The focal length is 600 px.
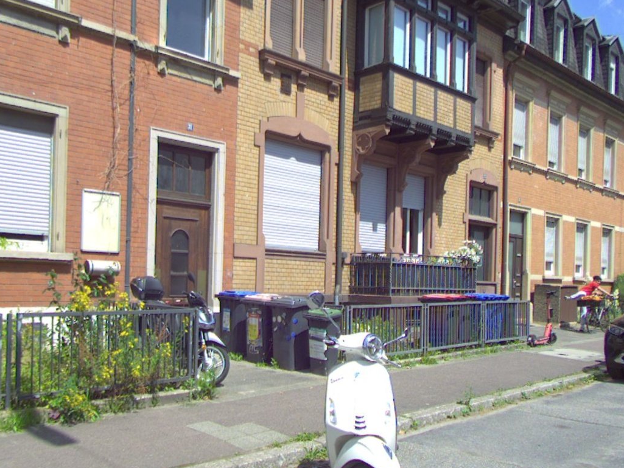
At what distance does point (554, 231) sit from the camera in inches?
822

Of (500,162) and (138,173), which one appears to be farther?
(500,162)

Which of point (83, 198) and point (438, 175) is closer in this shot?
point (83, 198)

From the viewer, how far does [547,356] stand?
462 inches

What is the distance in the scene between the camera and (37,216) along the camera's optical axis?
26.7 ft

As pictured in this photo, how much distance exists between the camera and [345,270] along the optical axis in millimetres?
12984

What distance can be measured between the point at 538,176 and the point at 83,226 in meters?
15.3

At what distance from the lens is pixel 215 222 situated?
413 inches

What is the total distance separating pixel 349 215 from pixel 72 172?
6.34 metres

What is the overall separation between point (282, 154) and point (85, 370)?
6798 millimetres

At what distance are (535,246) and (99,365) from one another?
16.2 m

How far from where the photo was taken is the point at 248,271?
11.0 m

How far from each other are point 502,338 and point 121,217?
8.08 m

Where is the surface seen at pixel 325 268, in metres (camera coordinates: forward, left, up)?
(12.46, -0.25, -0.67)

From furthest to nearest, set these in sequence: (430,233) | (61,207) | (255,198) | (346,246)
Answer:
(430,233)
(346,246)
(255,198)
(61,207)

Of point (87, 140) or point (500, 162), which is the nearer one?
point (87, 140)

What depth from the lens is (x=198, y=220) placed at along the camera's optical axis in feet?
34.1

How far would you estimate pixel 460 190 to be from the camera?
16.4m

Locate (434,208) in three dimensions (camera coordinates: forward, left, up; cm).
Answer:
(1550, -295, 59)

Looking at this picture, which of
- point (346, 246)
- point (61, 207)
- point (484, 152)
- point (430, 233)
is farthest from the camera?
point (484, 152)

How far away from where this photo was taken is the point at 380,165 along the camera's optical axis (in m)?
14.2

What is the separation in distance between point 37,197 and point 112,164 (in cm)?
123

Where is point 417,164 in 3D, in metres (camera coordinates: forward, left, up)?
(14.93, -2.43, 1.56)
